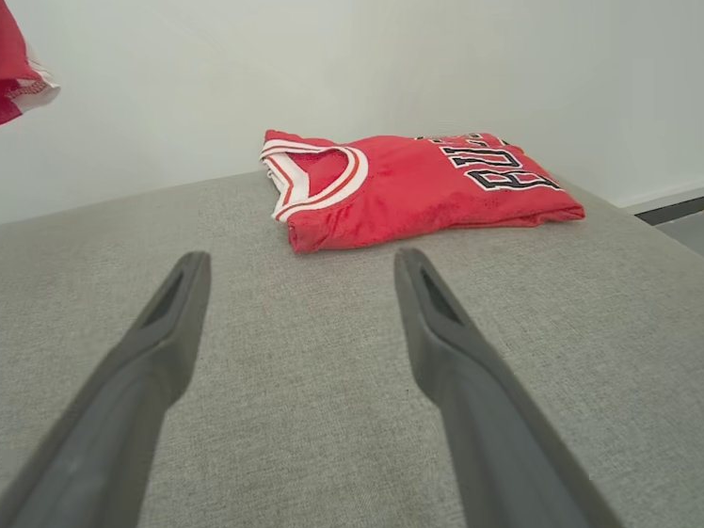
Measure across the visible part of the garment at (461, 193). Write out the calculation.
Actual size ~ 20.9 cm
Endpoints: (279, 190), (571, 196)
Size in pixels = sqrt((571 - 279)**2 + (196 - 190)**2) = 292 px
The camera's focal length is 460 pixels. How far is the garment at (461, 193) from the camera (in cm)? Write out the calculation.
Depth = focal length * actual size / size in pixels = 460 * 20.9 / 292 = 32.9 cm
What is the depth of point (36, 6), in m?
0.48
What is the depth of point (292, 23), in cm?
55.6
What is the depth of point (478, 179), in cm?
33.3
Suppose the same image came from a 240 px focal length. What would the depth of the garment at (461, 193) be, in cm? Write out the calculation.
Depth = focal length * actual size / size in pixels = 240 * 20.9 / 292 = 17.2 cm
